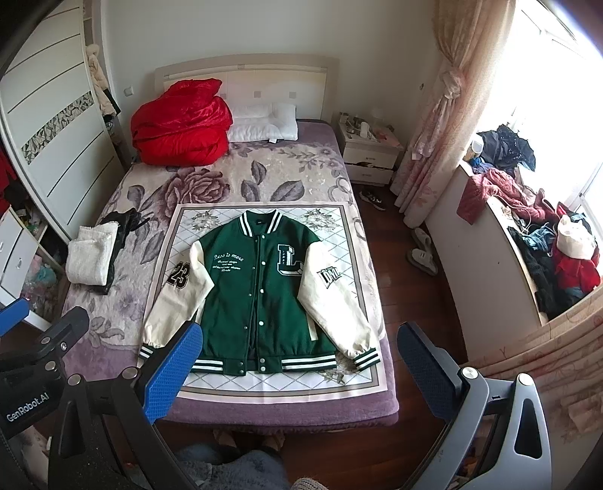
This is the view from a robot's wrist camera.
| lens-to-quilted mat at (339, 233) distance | 41.6 inches |
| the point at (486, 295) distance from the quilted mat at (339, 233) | 42.3 inches |
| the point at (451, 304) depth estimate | 58.1 inches |
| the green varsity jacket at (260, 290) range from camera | 33.0 inches |
